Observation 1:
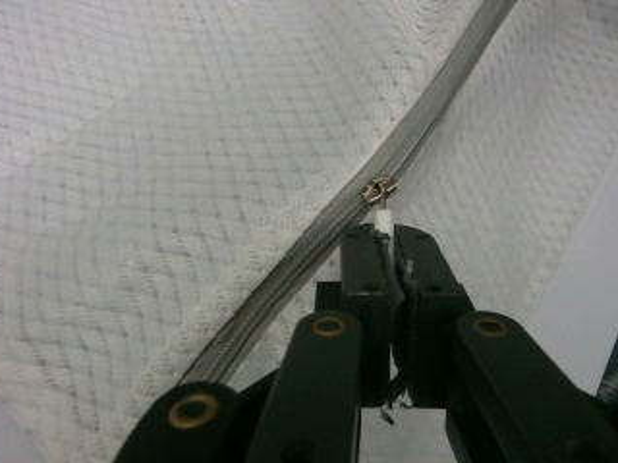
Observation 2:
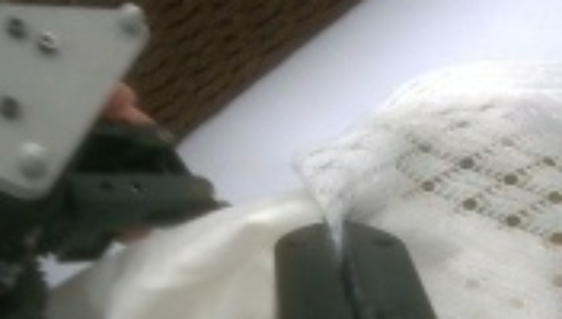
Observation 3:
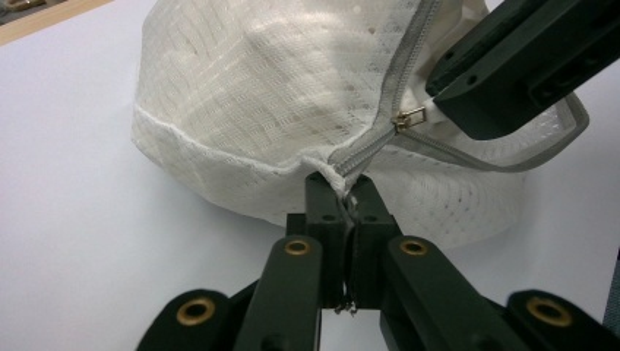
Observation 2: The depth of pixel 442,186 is 153 millimeters.
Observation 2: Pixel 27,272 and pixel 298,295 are 113 millimeters apart.
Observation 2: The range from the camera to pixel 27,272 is 177 millimeters.
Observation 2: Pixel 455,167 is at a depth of 157 millimeters.
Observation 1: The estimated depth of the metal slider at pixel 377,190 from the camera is 153 millimeters.
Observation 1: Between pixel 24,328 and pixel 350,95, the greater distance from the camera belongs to pixel 350,95.
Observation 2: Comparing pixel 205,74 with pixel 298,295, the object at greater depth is pixel 205,74.
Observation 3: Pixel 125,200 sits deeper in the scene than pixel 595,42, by 123 millimeters.
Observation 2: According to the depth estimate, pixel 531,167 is 164 millimeters from the camera.
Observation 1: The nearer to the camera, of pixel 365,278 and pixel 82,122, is pixel 365,278.
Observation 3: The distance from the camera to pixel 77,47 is 301 millimeters.
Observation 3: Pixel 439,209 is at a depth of 146 millimeters.
